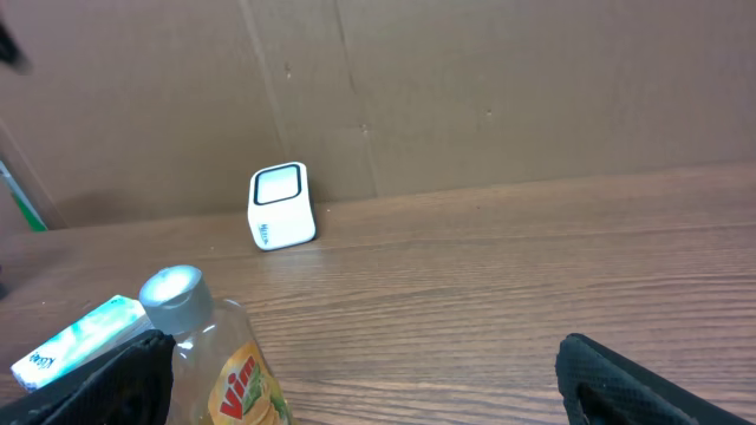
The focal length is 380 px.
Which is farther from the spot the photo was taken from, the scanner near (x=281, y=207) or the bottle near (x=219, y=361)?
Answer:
The scanner lies farther out.
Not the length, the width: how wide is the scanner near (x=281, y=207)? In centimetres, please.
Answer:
The scanner near (x=281, y=207): about 9.3 centimetres.
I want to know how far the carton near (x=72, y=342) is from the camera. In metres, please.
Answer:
0.254 metres from the camera.
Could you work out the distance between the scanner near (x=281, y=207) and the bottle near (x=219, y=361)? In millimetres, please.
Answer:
Roughly 348 millimetres in a straight line.
